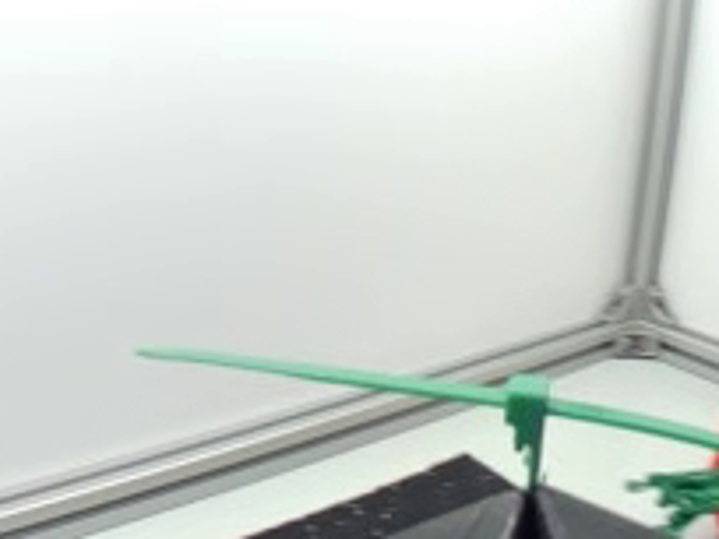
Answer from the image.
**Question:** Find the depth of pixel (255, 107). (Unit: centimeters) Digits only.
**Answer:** 63.9

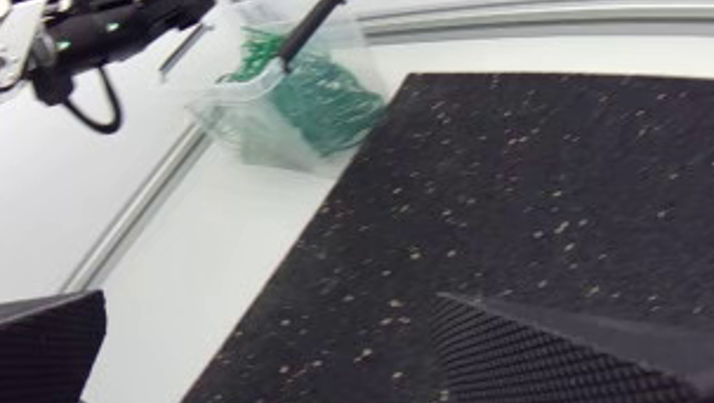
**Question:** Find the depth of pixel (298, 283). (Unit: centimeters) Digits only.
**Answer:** 54.4

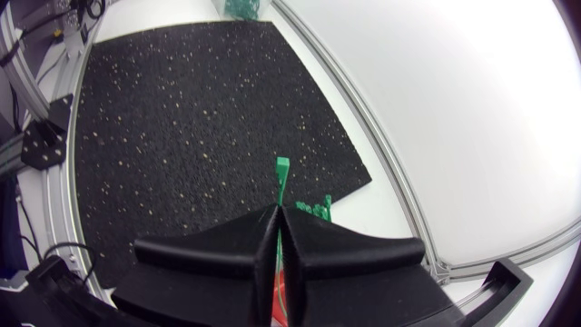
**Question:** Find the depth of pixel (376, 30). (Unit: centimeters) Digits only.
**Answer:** 45.1

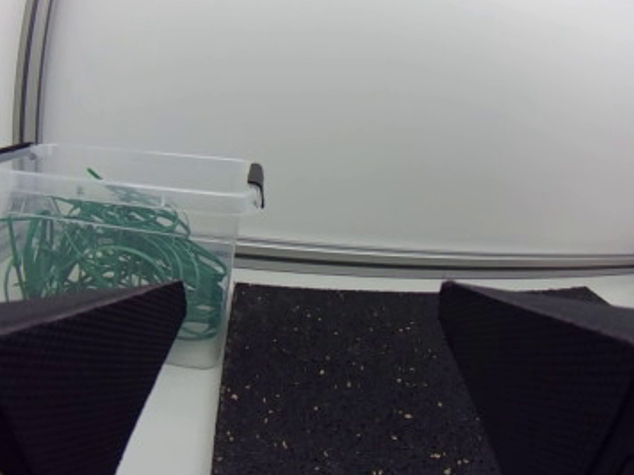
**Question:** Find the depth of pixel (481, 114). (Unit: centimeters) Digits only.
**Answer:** 63.1

